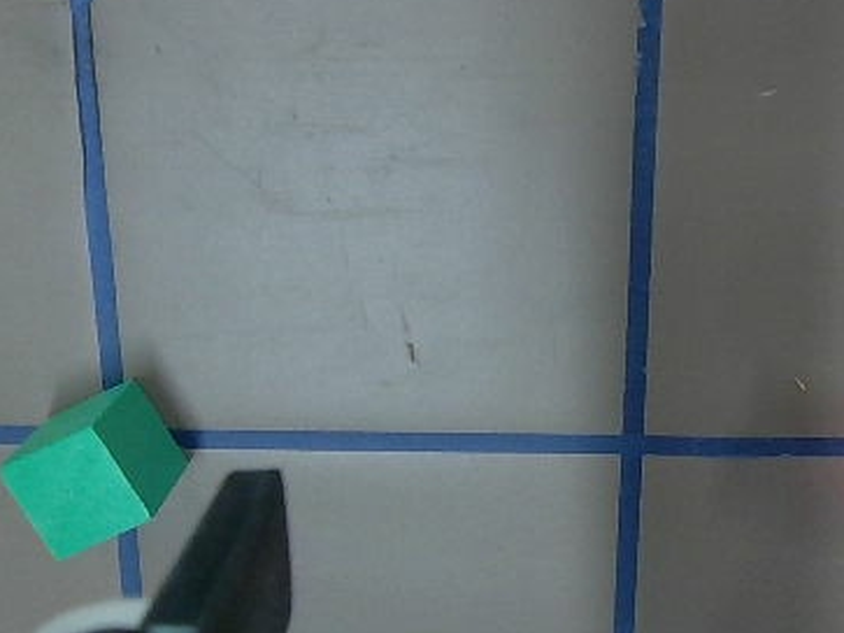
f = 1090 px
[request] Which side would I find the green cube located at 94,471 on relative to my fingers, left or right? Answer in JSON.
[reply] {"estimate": "left"}
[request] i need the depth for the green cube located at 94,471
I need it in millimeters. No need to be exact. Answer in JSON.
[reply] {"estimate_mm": 453}
